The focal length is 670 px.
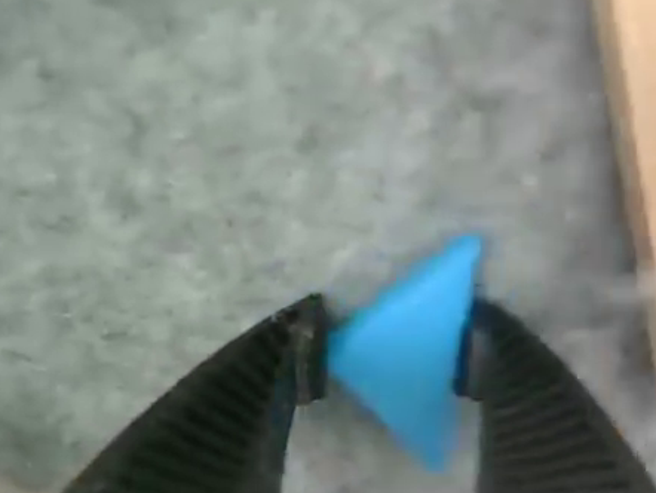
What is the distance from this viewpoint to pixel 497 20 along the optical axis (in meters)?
0.100

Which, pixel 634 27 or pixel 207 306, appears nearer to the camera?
pixel 634 27

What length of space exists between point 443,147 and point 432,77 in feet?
0.039

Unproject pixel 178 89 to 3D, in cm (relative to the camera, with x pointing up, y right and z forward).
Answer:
(2.4, -2.3, 10.6)

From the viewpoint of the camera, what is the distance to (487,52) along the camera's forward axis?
102 mm

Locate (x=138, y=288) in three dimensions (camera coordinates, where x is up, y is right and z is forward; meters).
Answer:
(-0.007, -0.033, 0.121)

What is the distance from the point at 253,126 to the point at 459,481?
84 mm

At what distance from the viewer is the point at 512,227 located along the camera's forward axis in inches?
4.56

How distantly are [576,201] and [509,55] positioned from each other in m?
0.028

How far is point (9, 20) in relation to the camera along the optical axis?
0.101 meters

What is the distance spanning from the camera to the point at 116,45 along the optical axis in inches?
4.04

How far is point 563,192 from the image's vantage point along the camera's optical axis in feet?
0.369

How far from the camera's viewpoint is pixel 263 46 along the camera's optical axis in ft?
0.336

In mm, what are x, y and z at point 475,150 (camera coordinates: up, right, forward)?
(16, 24, 109)

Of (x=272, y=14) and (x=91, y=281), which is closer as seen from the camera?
(x=272, y=14)

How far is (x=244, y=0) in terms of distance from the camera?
0.099 m

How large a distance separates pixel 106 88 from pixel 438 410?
80 millimetres

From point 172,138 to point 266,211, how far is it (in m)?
0.019

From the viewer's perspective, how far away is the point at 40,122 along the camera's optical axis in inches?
4.26
